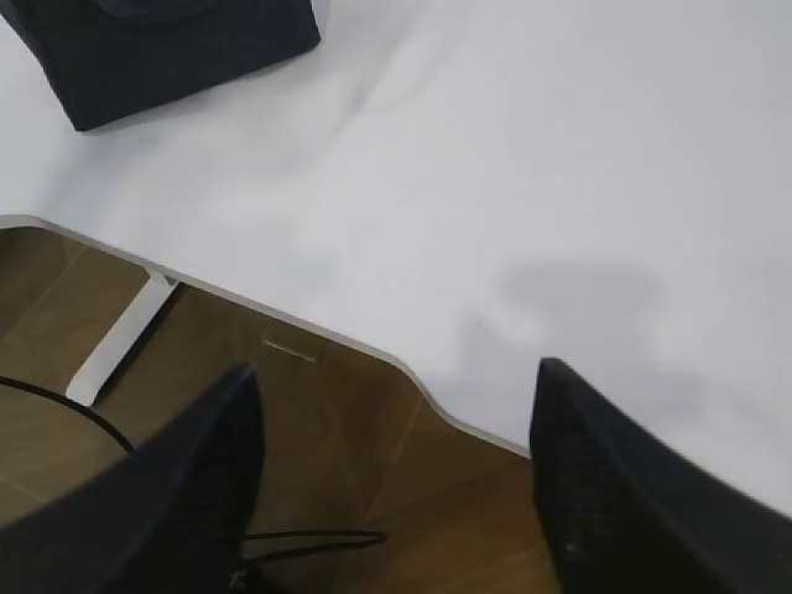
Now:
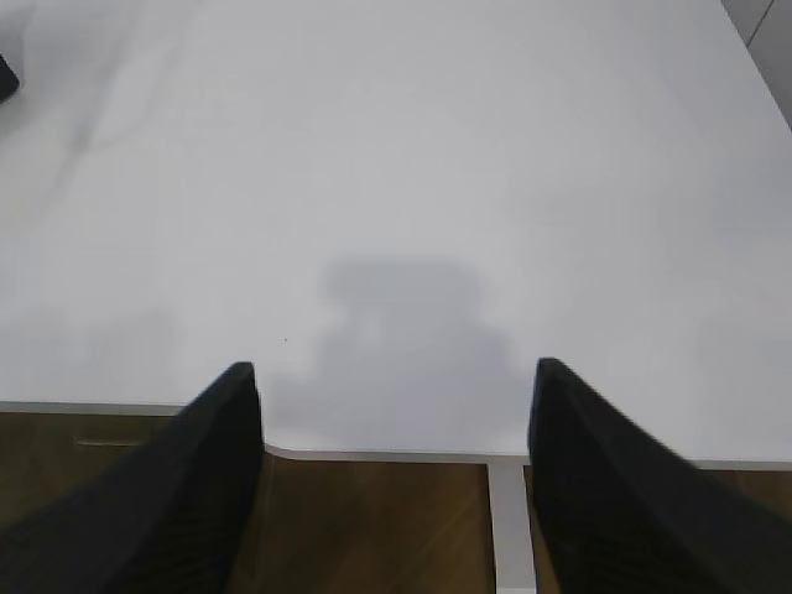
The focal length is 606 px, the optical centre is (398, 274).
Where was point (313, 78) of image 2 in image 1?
[569, 88]
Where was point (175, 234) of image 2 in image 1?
[409, 202]
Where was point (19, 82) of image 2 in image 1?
[320, 39]
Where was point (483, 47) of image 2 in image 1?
[755, 92]
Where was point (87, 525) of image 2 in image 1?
on the gripper
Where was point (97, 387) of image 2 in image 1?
[319, 310]
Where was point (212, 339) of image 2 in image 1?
[415, 301]
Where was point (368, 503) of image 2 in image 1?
[486, 487]
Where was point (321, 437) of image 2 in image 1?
[483, 416]
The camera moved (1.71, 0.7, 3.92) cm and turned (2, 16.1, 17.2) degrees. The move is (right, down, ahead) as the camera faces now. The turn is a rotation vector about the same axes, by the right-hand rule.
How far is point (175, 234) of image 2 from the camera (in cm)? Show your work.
In image 1: (409, 202)
Lens distortion: small
Corrected for the turn = (409, 202) rotated by (-2, -16.1, -17.2) degrees = (218, 247)
Shift in x = 218 − 175 = 43 px
Pixels from centre = 218 − 398 = -180 px
Depth = (focal length × move right − pixels from centre × move ahead) / shift = (606 × 1.71 − (-180) × 3.92) / 43 = (1036.26 − (-705.6)) / 43 = 1741.86 / 43 = 40.5 cm
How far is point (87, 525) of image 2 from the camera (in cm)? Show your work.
In image 1: it moves with the camera, so can't triangulate
Estimated depth ≈ 6.8 cm
